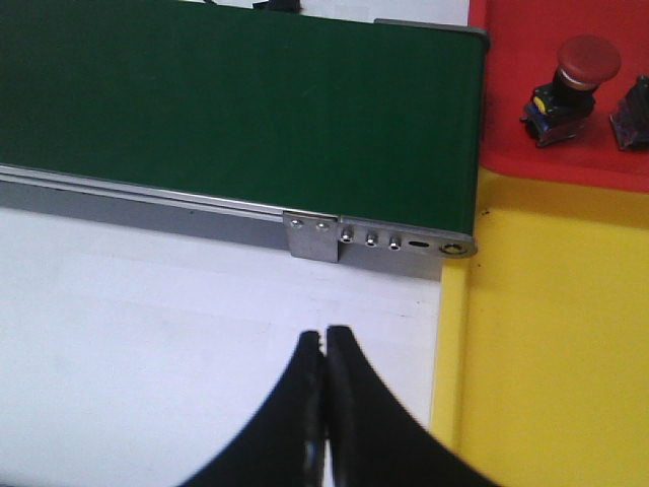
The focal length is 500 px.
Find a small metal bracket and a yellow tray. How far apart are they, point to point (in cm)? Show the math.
Small metal bracket: at (311, 233), depth ≈ 30.7 cm
Yellow tray: at (542, 372), depth ≈ 31.2 cm
Offset across the image ≈ 16.6 cm
Depth offset = 31.2 - 30.7 = 0.5 cm
Total distance = √(offset across the image² + depth offset²) = √(16.6² + 0.5²) = 16.6 cm
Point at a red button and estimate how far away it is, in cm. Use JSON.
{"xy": [589, 58], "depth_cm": 31.3}
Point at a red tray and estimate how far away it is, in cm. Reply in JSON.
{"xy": [528, 29], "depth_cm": 42.5}
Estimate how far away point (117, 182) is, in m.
0.299
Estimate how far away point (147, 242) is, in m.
0.361
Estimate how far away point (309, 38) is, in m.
0.340
